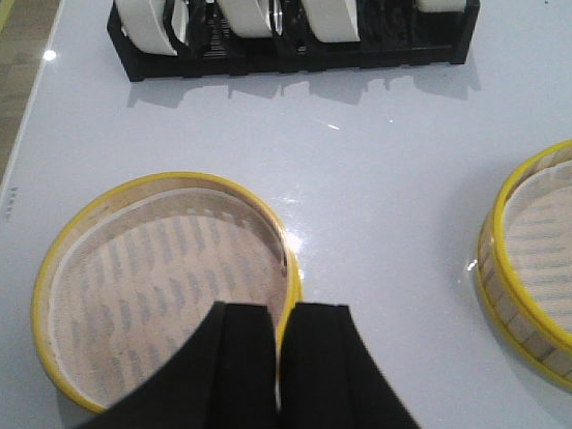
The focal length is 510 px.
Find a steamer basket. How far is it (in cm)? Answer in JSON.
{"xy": [169, 244], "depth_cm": 48.3}
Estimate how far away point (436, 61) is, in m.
0.593
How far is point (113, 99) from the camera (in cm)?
61.7
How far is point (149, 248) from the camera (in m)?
0.483
